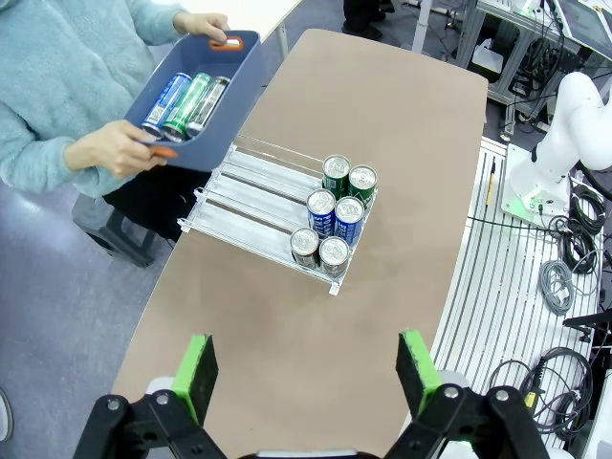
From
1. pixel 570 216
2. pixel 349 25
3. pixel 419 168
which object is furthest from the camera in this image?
pixel 349 25

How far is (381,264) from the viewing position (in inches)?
27.79

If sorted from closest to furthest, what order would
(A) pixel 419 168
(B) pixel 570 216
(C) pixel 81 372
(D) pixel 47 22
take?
1. (D) pixel 47 22
2. (A) pixel 419 168
3. (B) pixel 570 216
4. (C) pixel 81 372

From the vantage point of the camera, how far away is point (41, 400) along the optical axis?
1.391 m

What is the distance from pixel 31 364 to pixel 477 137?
244.6cm

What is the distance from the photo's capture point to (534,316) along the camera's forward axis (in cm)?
76.6

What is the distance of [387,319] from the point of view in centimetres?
66.5

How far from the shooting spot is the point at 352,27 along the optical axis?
2108mm

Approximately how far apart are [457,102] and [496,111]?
4.496 feet

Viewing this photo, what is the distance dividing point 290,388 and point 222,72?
67.5cm

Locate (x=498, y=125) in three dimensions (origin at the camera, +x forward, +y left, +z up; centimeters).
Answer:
(184.4, -118.3, 66.1)

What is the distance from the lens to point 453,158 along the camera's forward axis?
0.785 meters

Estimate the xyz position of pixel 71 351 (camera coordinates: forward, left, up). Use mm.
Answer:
(1508, 1312, -660)

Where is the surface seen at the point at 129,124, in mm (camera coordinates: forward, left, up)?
(500, 296, 178)

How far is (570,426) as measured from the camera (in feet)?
2.048

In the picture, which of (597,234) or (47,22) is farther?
(597,234)

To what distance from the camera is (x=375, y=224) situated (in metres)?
0.737

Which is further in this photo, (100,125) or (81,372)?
(81,372)

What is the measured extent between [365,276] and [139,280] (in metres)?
1.391

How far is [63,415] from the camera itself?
136.6cm

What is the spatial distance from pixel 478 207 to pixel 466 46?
124.9 centimetres

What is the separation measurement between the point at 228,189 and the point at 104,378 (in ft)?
4.579

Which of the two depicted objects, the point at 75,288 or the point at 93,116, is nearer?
the point at 93,116
